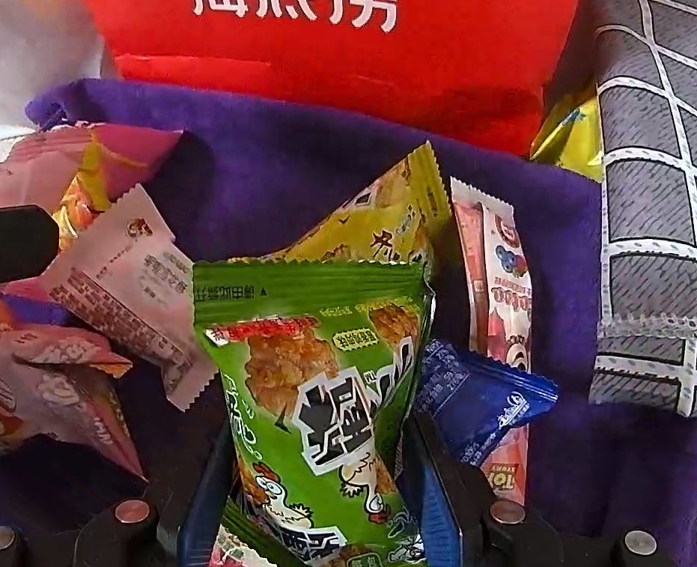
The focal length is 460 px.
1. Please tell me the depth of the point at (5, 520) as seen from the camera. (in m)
Its depth is about 0.11 metres.
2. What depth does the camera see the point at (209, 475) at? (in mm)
Somewhere near 87 millimetres.
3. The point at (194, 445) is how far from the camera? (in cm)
I'd say 9 centimetres.
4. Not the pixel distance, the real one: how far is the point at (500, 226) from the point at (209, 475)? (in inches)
approx 5 inches
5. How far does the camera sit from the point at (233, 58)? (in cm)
Around 19 centimetres.
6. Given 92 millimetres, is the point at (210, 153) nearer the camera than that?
No
